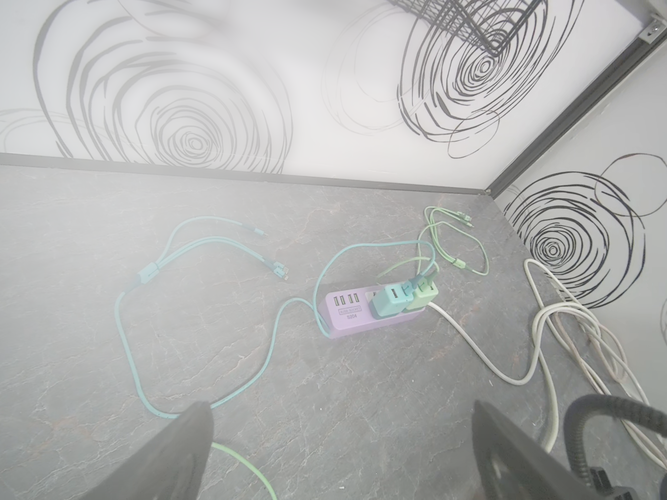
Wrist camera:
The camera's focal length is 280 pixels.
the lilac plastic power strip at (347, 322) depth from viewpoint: 35.8 cm
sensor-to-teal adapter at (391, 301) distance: 34.2 cm
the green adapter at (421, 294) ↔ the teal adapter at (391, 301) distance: 5.4 cm
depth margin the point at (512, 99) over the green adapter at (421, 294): 19.5 cm
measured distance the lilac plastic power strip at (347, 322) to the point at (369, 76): 36.0 cm
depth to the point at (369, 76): 44.8 cm
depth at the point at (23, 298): 28.2 cm
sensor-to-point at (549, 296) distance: 60.1 cm
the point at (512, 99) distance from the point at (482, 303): 39.7 cm
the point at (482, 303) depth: 51.3 cm
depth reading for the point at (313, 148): 52.0 cm
